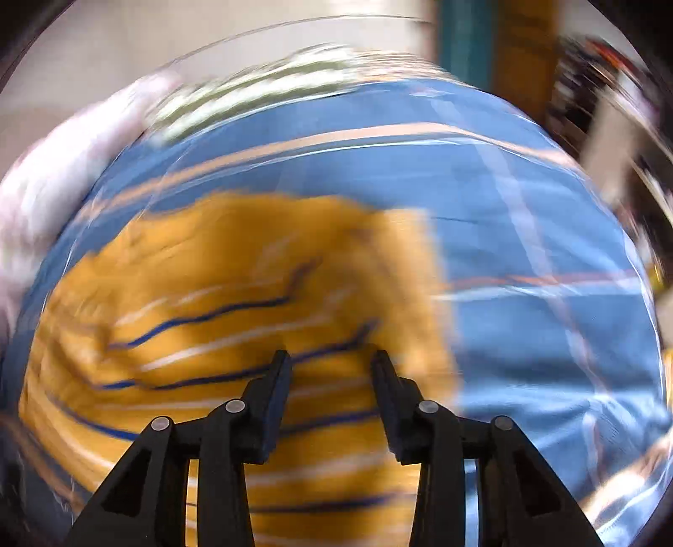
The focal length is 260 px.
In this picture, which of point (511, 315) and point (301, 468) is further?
point (511, 315)

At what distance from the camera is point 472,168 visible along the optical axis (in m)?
0.239

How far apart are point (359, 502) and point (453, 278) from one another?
15.5cm

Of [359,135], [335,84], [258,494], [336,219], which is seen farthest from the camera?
[335,84]

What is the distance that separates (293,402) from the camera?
0.442 feet

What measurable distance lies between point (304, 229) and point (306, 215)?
0.56 inches

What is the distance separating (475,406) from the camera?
11.9 centimetres

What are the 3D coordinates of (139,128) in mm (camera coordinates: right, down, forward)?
(-638, -526, 547)

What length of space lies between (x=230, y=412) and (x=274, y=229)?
152mm

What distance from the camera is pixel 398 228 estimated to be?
15.9cm

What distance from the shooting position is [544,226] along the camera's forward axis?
0.618 ft

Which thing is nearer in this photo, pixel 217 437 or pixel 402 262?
pixel 217 437

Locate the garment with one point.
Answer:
(236, 303)

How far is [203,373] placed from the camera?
151mm

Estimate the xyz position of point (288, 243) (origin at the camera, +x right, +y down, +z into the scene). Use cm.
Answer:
(-3.3, -3.3, 18.9)

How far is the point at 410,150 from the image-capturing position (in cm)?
26.6

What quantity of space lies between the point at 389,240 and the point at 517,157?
0.881ft

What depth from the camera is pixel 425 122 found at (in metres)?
0.302
